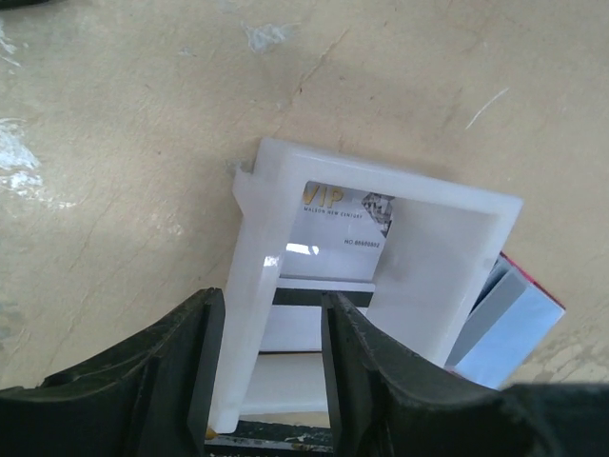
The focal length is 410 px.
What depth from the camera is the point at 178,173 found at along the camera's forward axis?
22.1 cm

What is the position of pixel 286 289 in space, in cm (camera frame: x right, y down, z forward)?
(-1.1, 3.9, 26.1)

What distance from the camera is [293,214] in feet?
0.54

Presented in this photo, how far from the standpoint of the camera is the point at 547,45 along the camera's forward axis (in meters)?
0.26

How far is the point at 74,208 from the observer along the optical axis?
21.1 cm

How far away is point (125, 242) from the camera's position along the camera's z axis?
227mm

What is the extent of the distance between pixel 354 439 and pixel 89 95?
190mm

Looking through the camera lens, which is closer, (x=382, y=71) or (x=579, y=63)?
(x=382, y=71)

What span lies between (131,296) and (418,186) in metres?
0.17

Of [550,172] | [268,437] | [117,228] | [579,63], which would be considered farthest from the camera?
[268,437]

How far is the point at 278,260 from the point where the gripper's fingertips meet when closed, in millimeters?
25

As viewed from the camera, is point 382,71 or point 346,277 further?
point 346,277

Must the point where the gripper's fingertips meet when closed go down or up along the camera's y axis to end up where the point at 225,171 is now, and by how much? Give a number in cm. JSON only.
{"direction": "up", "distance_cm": 5.7}

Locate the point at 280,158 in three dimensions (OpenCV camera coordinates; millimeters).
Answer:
(-10, -28, 163)

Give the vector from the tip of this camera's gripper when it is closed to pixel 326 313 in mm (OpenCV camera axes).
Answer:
(19, 3, -12)

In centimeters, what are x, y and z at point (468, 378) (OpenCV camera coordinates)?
(14.0, 12.8, 35.3)

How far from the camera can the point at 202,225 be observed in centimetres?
23.7

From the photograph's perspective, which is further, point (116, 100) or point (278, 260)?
point (116, 100)

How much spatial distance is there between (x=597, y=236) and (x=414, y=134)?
209 millimetres

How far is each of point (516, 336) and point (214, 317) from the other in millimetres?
304

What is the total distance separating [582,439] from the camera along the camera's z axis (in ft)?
0.10

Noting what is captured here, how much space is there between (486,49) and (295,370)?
0.23m

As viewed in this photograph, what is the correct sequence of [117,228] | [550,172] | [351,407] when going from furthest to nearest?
1. [550,172]
2. [117,228]
3. [351,407]

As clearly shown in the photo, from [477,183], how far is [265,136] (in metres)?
0.15

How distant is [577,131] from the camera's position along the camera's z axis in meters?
0.30

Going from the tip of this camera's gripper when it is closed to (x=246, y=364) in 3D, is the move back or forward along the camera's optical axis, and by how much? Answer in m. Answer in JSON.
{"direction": "forward", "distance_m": 0.041}

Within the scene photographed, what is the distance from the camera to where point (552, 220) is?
1.063 ft
